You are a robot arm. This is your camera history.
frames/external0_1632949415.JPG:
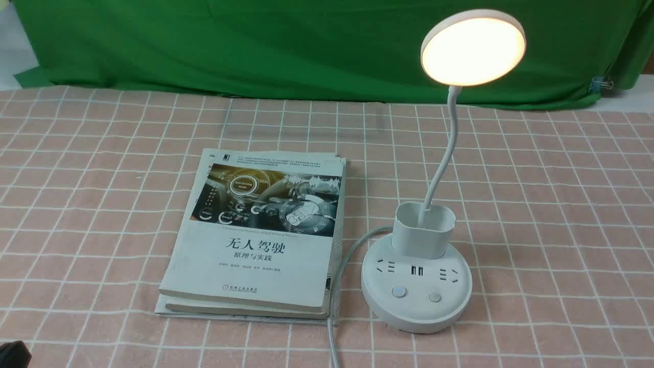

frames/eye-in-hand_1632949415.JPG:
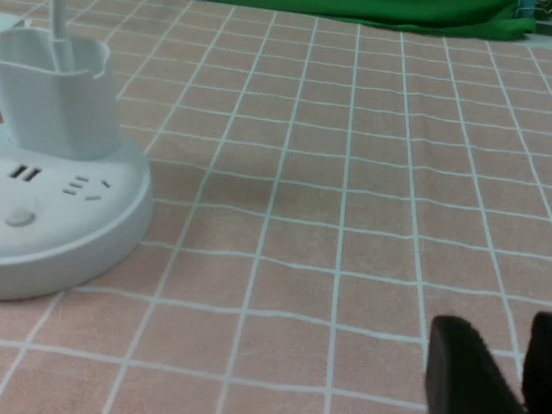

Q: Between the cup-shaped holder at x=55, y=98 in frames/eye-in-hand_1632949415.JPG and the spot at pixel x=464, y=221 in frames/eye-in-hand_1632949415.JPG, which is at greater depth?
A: the spot at pixel x=464, y=221 in frames/eye-in-hand_1632949415.JPG
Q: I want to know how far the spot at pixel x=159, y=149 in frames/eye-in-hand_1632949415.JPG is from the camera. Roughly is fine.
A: 15 inches
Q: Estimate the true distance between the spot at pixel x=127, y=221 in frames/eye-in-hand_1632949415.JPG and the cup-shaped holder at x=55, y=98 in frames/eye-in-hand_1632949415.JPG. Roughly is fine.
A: 3 inches
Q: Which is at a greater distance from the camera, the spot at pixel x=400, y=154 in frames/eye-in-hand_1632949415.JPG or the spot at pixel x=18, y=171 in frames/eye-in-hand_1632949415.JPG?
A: the spot at pixel x=400, y=154 in frames/eye-in-hand_1632949415.JPG
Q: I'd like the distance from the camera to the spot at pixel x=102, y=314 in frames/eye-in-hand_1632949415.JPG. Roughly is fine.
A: 11 inches
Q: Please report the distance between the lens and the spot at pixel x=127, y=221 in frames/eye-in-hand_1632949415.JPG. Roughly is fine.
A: 12 inches
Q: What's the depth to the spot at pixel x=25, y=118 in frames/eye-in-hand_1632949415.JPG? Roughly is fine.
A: 12 inches
